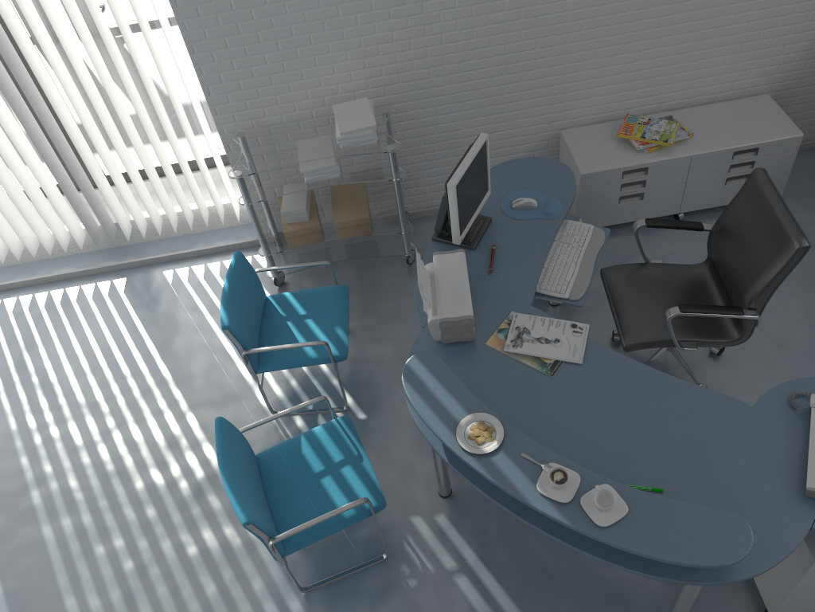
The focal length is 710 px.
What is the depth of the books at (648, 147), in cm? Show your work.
Edge pixels: (631, 144), (685, 125)
True size ≈ 31.6 cm
Size in pixels = sqrt((685 - 631)^2 + (144 - 125)^2) = 57 px
Depth = focal length * true size / size in pixels = 710 * 31.6 / 57 = 393.6 cm
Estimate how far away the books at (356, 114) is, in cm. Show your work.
Edge pixels: (335, 120), (374, 112)
True size ≈ 20.7 cm
Size in pixels = sqrt((374 - 335)^2 + (120 - 112)^2) = 40 px
Depth = focal length * true size / size in pixels = 710 * 20.7 / 40 = 367.4 cm
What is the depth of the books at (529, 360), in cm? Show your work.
Edge pixels: (498, 327), (555, 373)
True size ≈ 28.6 cm
Size in pixels = sqrt((555 - 498)^2 + (373 - 327)^2) = 73 px
Depth = focal length * true size / size in pixels = 710 * 28.6 / 73 = 278.2 cm
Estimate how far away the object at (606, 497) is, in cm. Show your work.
Edge pixels: (604, 484), (604, 511)
True size ≈ 8.2 cm
Size in pixels = 511 - 484 = 27 px
Depth = focal length * true size / size in pixels = 710 * 8.2 / 27 = 215.6 cm
